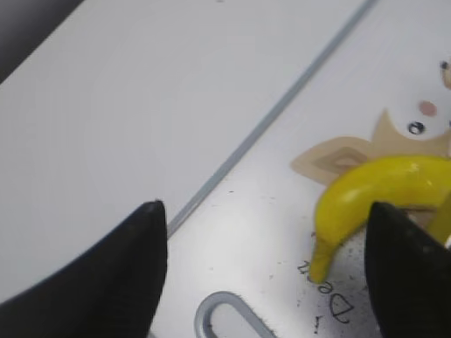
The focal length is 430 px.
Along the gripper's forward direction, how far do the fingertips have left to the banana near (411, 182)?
14.3 cm.
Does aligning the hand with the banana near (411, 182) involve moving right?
Yes.
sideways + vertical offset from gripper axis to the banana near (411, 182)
Right 9.5 cm; down 6.0 cm.
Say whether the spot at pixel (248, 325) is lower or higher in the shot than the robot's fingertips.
Lower.
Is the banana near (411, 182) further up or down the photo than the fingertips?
Up.
